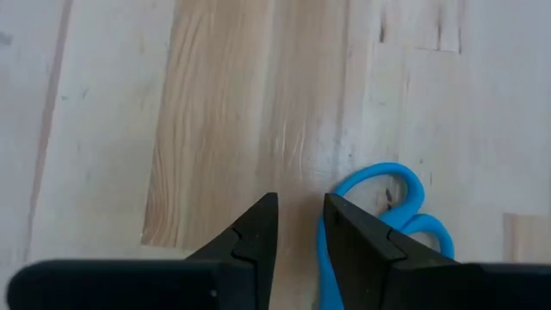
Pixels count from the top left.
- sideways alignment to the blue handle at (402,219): 4.1 cm to the right.
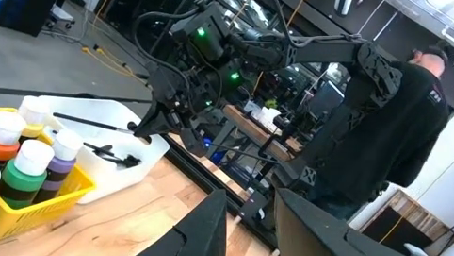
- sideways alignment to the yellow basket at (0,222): 21.4 cm to the left.
